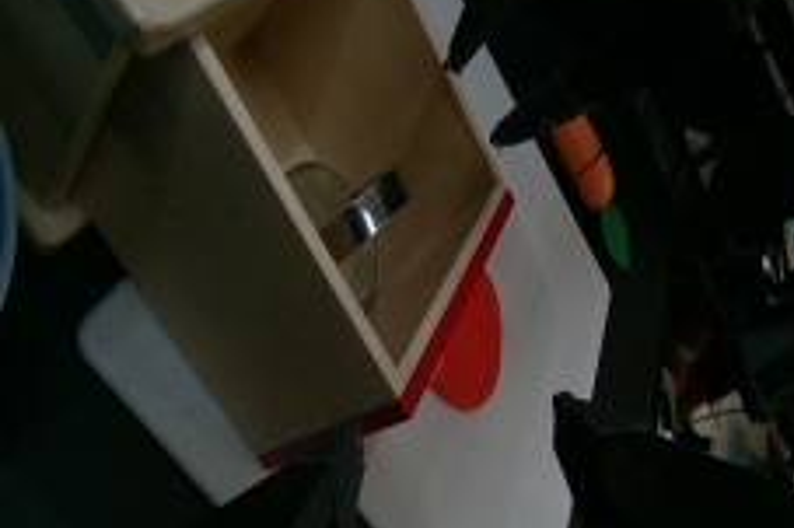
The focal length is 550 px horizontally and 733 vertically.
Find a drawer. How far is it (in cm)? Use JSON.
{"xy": [337, 64], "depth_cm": 25.8}
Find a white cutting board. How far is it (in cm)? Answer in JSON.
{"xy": [473, 508], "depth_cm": 31.6}
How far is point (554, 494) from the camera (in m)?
0.372
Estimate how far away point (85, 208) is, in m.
0.196
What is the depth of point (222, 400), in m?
0.223
